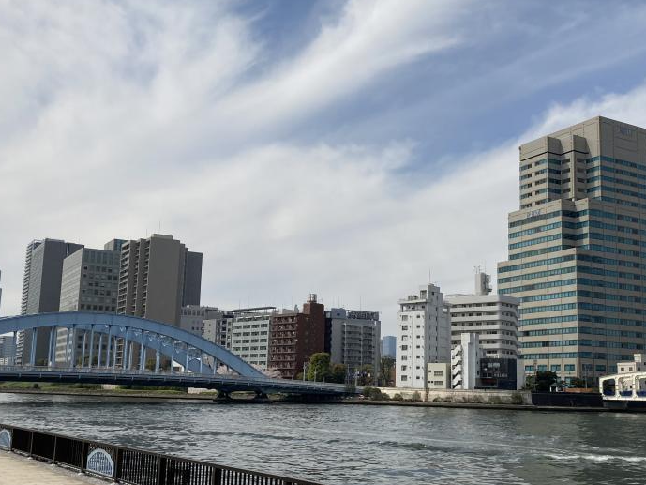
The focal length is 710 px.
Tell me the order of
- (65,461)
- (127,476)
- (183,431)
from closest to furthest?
1. (127,476)
2. (65,461)
3. (183,431)

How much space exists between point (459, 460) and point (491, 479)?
939 cm

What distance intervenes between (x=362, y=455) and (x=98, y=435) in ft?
80.8

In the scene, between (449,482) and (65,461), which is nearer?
(65,461)

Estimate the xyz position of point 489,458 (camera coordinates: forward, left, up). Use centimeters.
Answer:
(4657, -1114, -1443)

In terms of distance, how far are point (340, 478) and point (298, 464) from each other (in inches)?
301

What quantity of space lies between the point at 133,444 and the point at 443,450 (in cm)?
2311

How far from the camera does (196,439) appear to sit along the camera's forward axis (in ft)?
197

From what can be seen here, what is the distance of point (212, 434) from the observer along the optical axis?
65.8m

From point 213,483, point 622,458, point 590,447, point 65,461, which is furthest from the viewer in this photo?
point 590,447

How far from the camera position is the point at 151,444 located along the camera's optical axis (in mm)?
53494

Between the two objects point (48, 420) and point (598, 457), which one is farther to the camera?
point (48, 420)

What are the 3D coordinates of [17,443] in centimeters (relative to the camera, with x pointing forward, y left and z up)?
(2788, 1185, -783)

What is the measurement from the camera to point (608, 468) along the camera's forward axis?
42061mm

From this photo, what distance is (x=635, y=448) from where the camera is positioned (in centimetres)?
5513

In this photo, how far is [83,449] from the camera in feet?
74.0

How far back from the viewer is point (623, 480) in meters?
36.8

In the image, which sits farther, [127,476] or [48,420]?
[48,420]

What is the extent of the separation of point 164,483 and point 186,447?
35.3 meters

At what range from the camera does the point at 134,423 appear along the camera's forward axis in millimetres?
79580

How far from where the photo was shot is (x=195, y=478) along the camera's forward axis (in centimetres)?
1676

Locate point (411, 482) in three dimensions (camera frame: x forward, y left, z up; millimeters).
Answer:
(34260, -4320, -11779)

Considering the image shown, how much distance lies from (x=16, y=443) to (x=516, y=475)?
991 inches
